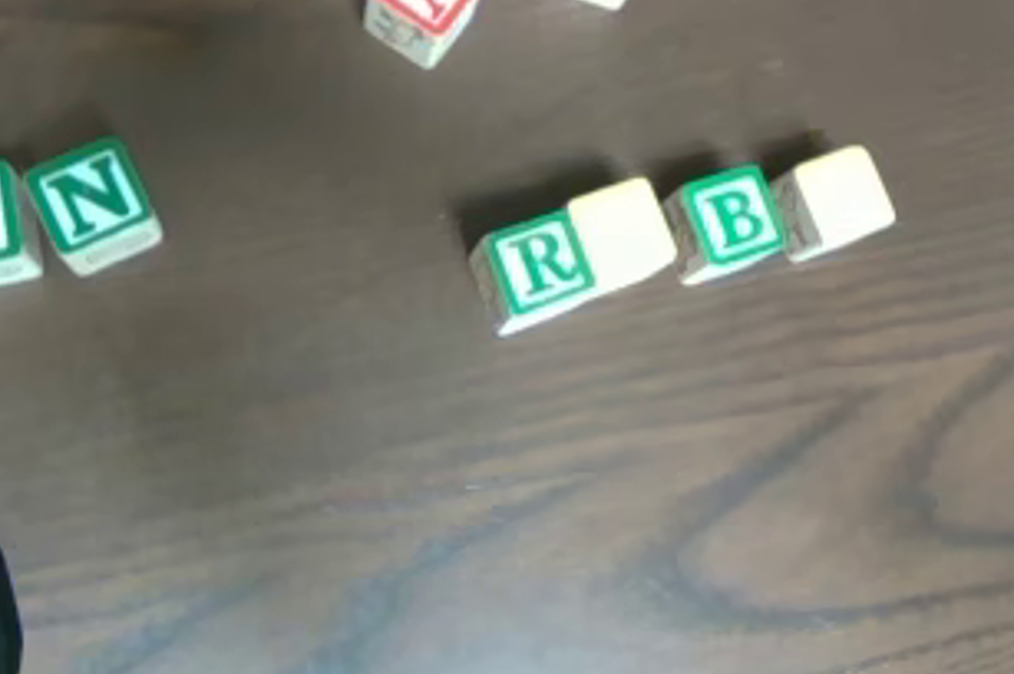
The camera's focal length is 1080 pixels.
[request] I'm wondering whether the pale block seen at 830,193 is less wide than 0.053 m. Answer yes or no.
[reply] Yes
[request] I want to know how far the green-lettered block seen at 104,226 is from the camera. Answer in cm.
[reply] About 31.5 cm
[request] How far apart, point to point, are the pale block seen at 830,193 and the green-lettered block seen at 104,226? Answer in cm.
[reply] About 23.5 cm
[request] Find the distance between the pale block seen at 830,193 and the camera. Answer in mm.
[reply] About 368 mm
